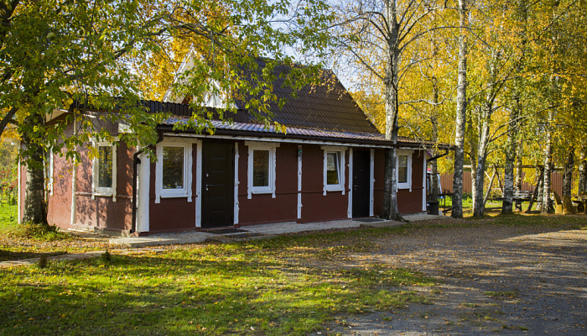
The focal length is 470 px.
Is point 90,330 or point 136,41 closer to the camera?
point 90,330

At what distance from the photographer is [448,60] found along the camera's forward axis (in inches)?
860

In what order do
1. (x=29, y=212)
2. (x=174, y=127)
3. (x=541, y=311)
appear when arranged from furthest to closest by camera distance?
(x=29, y=212)
(x=174, y=127)
(x=541, y=311)

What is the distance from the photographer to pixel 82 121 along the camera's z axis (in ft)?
22.3

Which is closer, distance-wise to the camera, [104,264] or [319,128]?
[104,264]

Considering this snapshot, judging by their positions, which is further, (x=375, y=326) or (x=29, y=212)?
(x=29, y=212)

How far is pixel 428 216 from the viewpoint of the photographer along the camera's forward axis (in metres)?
18.2

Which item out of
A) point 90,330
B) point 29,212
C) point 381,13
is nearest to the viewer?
point 90,330

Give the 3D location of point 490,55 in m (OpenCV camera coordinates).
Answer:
(7.68, -4.41, 18.23)

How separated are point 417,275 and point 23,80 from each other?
653 centimetres

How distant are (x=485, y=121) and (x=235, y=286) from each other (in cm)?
1634

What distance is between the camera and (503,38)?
17156 millimetres

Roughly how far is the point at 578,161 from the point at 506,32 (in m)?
12.2

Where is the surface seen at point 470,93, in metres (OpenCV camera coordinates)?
(7.88, -3.31, 20.83)

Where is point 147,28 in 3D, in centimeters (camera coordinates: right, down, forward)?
(-262, -248, 835)

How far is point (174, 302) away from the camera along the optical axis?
5.80 m

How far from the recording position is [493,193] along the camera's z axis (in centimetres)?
3400

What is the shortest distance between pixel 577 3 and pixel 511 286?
59.9ft

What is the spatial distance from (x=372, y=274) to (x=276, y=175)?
21.9ft

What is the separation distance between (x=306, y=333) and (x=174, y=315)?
158 cm

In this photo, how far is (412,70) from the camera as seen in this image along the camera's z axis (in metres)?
21.8

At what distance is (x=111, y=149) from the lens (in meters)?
12.1

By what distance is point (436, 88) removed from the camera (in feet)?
76.7
